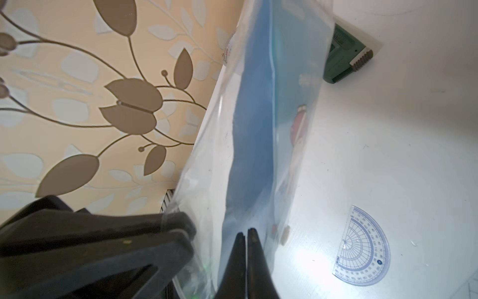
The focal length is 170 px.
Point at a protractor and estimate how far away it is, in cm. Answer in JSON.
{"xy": [362, 261], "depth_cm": 20.2}
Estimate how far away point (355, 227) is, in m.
0.213
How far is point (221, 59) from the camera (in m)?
0.581
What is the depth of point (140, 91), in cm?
48.2
